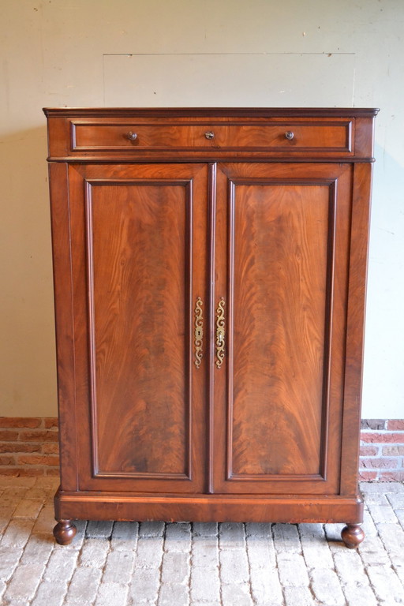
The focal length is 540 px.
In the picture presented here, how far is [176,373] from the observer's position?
2.13m

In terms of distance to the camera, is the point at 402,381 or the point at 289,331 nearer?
the point at 289,331

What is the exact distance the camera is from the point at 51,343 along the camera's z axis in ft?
8.99

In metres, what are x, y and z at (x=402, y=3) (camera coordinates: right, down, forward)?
(0.92, -1.37, 2.48)

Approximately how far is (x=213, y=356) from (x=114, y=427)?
50 centimetres

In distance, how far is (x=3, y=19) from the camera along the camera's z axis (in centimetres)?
251

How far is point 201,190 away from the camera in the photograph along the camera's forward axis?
6.61 ft

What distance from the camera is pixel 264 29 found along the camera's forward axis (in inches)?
98.2

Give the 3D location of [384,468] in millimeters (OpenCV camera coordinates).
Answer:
(944, 854, 2787)

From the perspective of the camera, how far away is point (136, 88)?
8.34ft

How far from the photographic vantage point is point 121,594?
77.2 inches

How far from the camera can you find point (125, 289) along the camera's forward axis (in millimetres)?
2086

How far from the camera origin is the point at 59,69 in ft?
8.33

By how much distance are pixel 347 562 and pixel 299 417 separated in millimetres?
608

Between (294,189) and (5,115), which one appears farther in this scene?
(5,115)

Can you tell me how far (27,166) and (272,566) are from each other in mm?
2087

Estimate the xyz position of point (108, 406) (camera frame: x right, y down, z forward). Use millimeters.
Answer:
(-375, 416, 2162)

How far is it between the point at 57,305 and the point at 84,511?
0.85 metres

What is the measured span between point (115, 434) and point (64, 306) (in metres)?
0.55

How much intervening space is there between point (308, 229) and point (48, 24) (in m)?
1.58

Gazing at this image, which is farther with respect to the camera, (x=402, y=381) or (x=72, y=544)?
(x=402, y=381)
